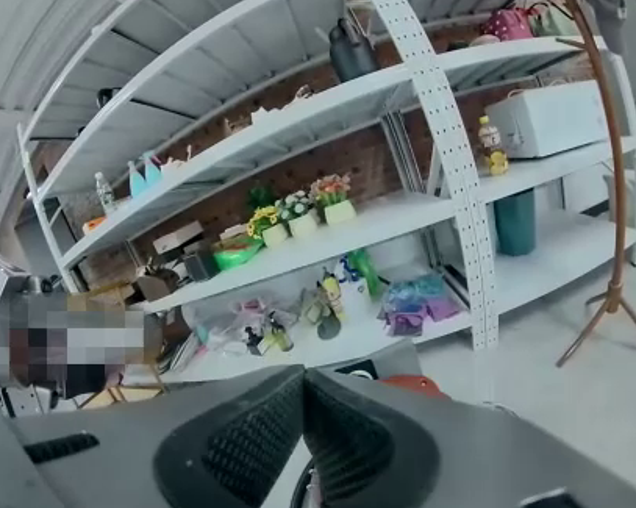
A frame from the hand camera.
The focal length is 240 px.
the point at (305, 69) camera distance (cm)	109
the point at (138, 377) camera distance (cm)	126
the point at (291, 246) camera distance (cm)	91
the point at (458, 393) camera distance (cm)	69
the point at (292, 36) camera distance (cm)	79
